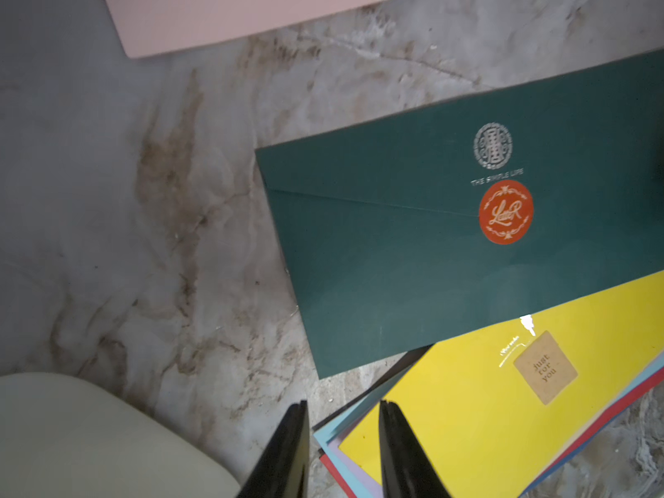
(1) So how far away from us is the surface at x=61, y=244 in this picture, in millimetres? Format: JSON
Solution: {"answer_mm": 122}
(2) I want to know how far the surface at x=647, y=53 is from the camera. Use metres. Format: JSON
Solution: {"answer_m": 0.142}
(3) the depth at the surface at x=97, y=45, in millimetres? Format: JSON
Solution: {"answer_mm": 113}
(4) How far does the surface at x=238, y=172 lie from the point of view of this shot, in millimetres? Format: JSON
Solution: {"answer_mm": 127}
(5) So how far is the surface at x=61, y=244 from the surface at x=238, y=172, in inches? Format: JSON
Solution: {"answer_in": 3.1}
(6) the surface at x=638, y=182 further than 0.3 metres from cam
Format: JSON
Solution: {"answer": false}
